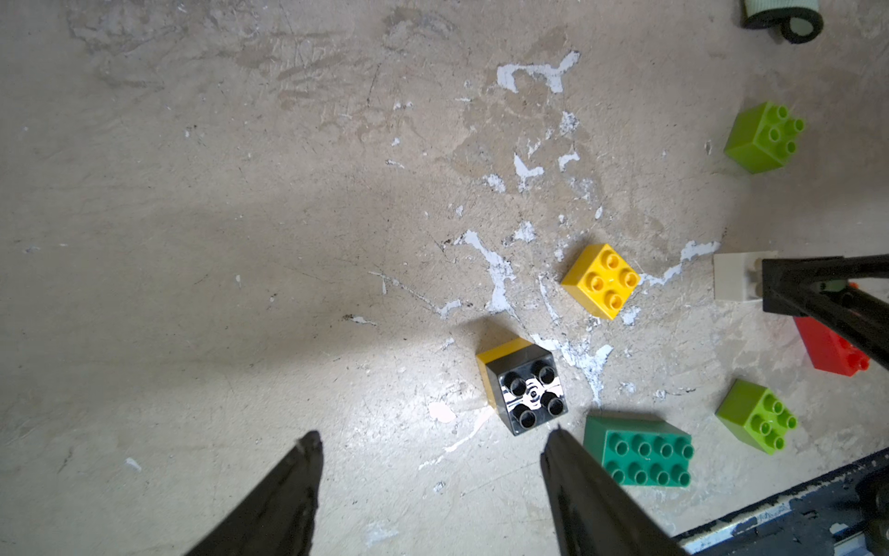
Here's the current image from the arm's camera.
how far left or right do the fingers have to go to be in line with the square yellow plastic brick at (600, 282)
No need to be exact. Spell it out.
Ten centimetres right.
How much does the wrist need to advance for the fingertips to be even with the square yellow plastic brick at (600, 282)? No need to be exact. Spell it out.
Ten centimetres.
